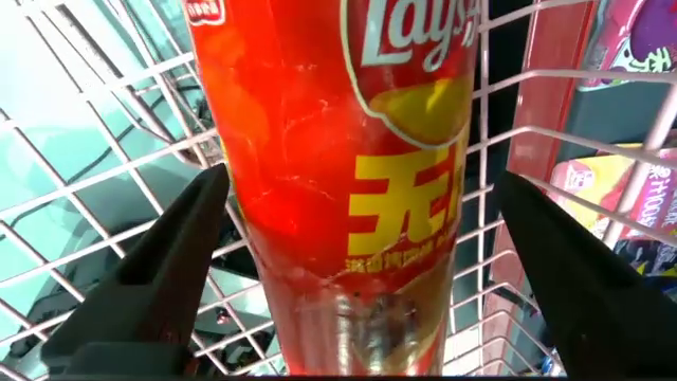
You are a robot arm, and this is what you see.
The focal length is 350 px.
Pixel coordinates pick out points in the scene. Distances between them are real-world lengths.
Between the spot at pixel (168, 178) and the spot at pixel (575, 62), what's the distance?

About 77.6cm.

What's the depth of the spot at pixel (639, 245) in this frame?

About 36.8cm.

Say the depth of the spot at pixel (504, 114).

About 28.4cm.

